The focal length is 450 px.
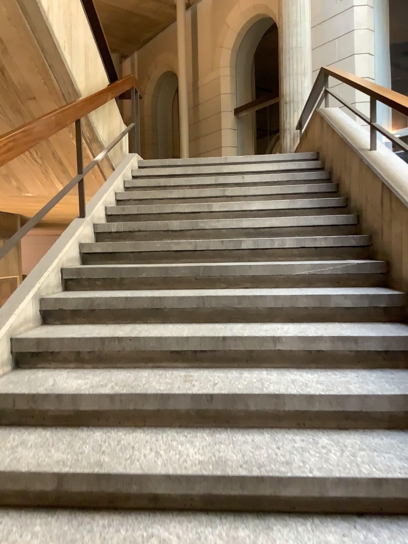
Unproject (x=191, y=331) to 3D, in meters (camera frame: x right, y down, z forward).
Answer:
(-0.06, 0.32, 2.20)

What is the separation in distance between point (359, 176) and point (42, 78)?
258 cm

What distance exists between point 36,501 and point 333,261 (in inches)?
78.6

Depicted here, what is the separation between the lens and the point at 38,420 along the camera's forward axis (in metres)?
1.83

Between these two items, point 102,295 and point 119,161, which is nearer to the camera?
point 102,295

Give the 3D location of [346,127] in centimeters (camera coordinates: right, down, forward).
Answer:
(128, -124, 405)

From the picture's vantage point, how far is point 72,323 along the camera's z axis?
242 centimetres

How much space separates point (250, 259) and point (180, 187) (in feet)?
4.91

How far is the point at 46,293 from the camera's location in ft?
8.41

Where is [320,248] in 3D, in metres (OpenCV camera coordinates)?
(0.77, -0.11, 2.98)

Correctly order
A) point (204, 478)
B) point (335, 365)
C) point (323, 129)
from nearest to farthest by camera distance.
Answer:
point (204, 478) < point (335, 365) < point (323, 129)

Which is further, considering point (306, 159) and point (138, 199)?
point (306, 159)

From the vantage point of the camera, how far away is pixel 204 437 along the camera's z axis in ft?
5.52

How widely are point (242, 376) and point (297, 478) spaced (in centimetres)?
55

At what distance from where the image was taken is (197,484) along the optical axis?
1.44 meters

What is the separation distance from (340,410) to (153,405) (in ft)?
2.35

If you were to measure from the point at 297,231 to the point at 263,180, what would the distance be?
1046 mm

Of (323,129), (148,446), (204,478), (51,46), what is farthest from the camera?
(323,129)

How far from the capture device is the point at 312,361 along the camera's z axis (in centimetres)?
208

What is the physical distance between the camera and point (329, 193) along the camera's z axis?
152 inches

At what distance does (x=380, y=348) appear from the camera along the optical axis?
2.03 metres

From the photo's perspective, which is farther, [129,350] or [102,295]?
[102,295]

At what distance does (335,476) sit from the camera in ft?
4.67
